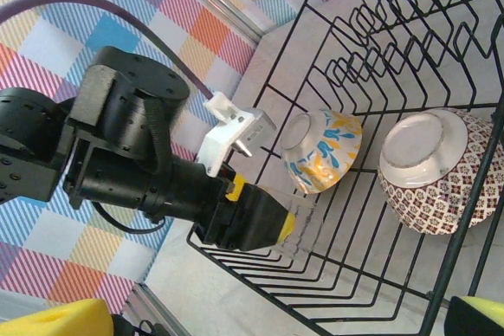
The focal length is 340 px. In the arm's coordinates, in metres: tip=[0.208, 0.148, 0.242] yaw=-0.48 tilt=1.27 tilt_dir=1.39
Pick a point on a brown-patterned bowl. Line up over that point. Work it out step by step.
Brown-patterned bowl: pixel (442, 186)
Going straight down, the gripper lands: below the image
Gap right in the image ≈ 0.016 m
Gap up in the image ≈ 0.134 m
Image right, in the arm's axes = (cos(yaw), sin(yaw)) = (cos(-0.48), sin(-0.48)) = (0.887, -0.462)
Image up, in the arm's axes = (-sin(yaw), cos(yaw)) = (0.462, 0.887)
Move = gap right × image right + gap up × image up = 0.016 × (0.887, -0.462) + 0.134 × (0.462, 0.887) = (0.076, 0.111) m
Target = tip + move = (0.208, 0.148) + (0.076, 0.111) = (0.284, 0.259) m
Distance to move = √(0.076² + 0.111²) = 0.135 m
Already lined up (within 0.02 m)? 0.135 ≥ 0.02, so no
